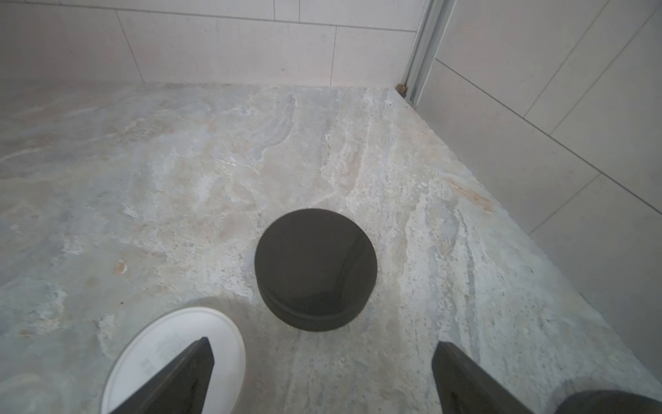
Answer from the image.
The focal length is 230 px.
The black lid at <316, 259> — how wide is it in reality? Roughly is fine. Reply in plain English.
The width across the black lid at <316, 259> works out to 0.08 m.
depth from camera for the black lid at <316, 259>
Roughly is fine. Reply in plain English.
The photo places the black lid at <316, 259> at a depth of 0.16 m.
